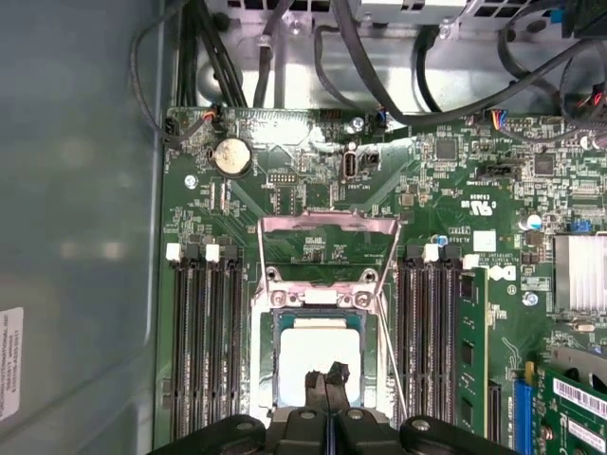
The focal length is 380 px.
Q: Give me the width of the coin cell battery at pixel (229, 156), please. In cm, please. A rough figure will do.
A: about 2 cm
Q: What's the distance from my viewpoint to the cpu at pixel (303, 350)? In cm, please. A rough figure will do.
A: about 20 cm
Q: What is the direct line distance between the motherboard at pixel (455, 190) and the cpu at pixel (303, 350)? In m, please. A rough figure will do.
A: about 0.13 m
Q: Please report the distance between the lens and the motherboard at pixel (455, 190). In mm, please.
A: about 218 mm
